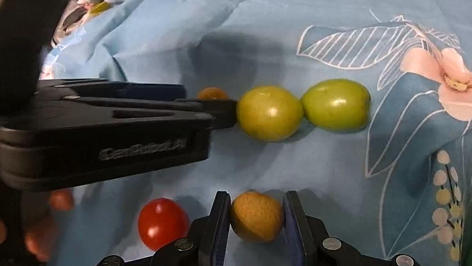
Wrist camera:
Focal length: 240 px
Question: will need to grip the yellow-green fruit at pixel (268, 112), how wide is it
(A) 0.9 inches
(B) 1.6 inches
Answer: B

Question: What's the z-distance of the cloth at pixel (237, 3) from the camera?
(A) 10.3 inches
(B) 2.4 inches
(C) 4.9 inches
(D) 21.4 inches
Answer: A

